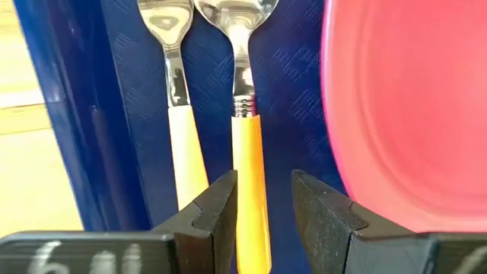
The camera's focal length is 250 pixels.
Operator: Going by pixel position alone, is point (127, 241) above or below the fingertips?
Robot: In the picture, point (127, 241) is below the fingertips.
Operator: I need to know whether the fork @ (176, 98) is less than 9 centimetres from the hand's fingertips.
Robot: Yes.
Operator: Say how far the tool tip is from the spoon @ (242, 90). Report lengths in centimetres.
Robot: The spoon @ (242, 90) is 4.4 centimetres away.
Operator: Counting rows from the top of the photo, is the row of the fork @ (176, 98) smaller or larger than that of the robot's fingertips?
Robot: The row number is smaller for the fork @ (176, 98).
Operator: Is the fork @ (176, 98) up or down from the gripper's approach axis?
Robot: The gripper should go up.
